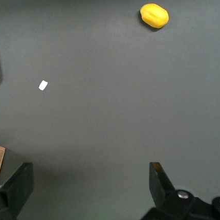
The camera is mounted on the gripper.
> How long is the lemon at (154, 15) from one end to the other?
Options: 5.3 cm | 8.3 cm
8.3 cm
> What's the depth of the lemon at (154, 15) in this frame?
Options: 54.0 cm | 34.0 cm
54.0 cm
